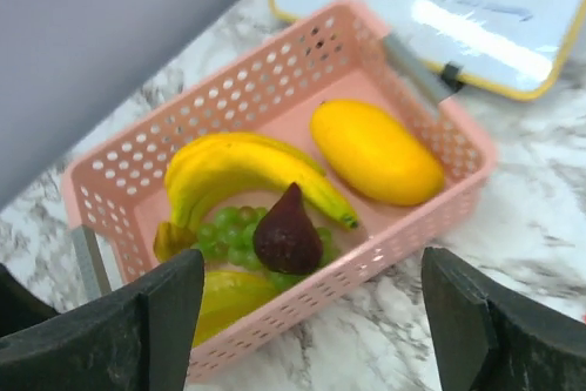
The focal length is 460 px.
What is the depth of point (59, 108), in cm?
52.0
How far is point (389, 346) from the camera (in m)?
0.347
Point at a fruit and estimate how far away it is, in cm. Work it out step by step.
Pixel: (366, 145)
Endpoints: (347, 182), (401, 126)
Apparent size = sqrt((401 - 347)**2 + (182 - 126)**2) = 78 px
Real size ~ 6.1 cm
Distance = focal length * real size / apparent size = 460 * 6.1 / 78 = 36.0 cm
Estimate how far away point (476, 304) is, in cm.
9.7
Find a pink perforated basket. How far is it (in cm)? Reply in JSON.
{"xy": [339, 53], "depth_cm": 43.1}
